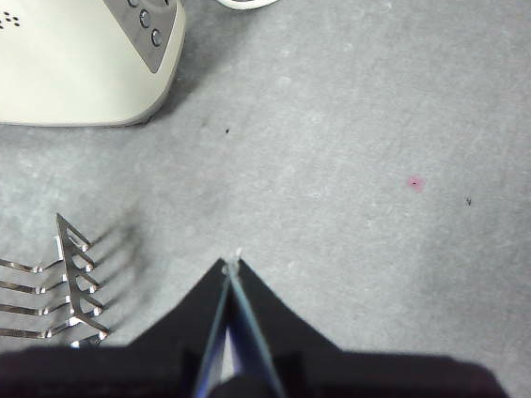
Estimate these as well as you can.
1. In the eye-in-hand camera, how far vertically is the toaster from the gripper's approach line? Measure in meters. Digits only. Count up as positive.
0.058
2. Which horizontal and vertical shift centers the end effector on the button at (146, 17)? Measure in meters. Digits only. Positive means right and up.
(-0.073, 0.074)
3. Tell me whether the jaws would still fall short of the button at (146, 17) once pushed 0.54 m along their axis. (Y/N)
N
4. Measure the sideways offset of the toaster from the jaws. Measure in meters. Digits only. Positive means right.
-0.134
